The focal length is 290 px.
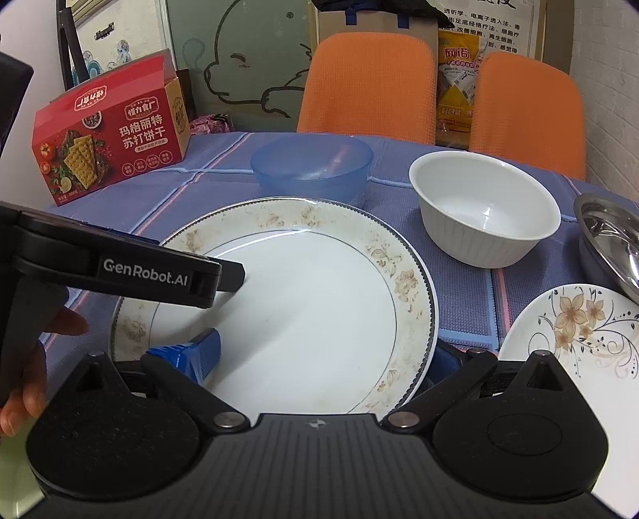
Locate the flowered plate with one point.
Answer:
[575,331]

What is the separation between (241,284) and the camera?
0.165 m

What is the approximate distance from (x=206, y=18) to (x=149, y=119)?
1290 millimetres

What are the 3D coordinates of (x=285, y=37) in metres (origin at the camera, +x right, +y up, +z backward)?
(-0.149, 0.987, -1.045)

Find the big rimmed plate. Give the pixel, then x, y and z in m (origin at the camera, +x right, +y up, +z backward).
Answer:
[303, 303], at (-0.009, -0.024, -0.170)

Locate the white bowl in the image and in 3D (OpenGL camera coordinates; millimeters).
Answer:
(483, 208), at (136, 43, -218)

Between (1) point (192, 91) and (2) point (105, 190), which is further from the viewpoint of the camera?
(1) point (192, 91)

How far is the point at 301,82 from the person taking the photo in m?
1.187

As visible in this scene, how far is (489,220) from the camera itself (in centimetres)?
21.4

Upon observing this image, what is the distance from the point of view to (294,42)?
3.460 feet

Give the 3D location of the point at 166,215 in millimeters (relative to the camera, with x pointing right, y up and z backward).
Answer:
(-147, 43, -257)

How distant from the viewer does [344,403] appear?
11.6cm

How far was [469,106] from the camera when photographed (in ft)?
2.854

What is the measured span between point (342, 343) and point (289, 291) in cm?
4.6

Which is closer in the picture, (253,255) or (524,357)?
(524,357)

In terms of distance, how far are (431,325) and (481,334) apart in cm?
6.0

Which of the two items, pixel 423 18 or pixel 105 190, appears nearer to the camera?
pixel 105 190

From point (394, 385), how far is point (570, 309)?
0.405ft

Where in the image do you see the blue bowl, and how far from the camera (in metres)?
(312, 168), 0.282 metres

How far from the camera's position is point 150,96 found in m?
0.281

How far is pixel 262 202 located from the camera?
0.657 feet
